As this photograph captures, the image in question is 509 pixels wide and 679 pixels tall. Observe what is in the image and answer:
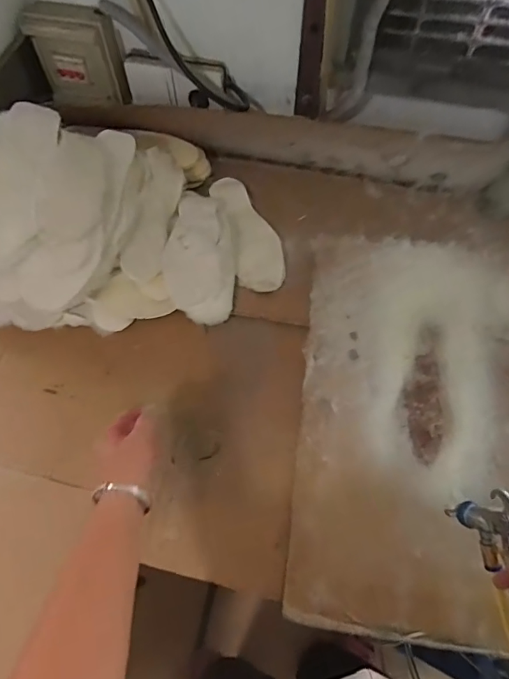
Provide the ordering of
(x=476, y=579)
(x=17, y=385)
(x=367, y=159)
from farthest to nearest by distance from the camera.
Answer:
(x=367, y=159) > (x=17, y=385) > (x=476, y=579)

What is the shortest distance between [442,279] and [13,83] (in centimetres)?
78.4

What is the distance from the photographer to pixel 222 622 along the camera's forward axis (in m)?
1.143

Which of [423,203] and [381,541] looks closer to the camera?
[381,541]

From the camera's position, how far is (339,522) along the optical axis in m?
0.598

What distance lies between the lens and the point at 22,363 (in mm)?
717

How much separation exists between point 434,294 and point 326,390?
23.4 cm

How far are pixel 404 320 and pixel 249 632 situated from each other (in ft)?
2.963

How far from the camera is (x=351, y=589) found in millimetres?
567

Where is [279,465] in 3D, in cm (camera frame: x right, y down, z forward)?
(3.4, 17.2, 62.5)

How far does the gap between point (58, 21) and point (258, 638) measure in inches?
53.18

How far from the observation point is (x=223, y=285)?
729mm

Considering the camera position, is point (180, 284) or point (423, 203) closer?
point (180, 284)

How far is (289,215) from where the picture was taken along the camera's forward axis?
33.65 inches

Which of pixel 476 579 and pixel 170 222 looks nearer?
pixel 476 579

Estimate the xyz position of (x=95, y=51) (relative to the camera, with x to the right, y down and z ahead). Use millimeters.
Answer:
(-265, -479, 762)

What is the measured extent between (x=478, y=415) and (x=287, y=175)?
0.568 m

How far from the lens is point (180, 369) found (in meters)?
0.704

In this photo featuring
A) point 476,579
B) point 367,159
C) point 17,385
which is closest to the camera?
point 476,579

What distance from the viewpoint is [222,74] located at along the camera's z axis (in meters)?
0.805

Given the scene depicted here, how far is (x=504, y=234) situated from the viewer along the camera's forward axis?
81.8cm

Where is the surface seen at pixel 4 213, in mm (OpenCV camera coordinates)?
(-309, -156, 567)

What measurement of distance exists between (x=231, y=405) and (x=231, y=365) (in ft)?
0.209
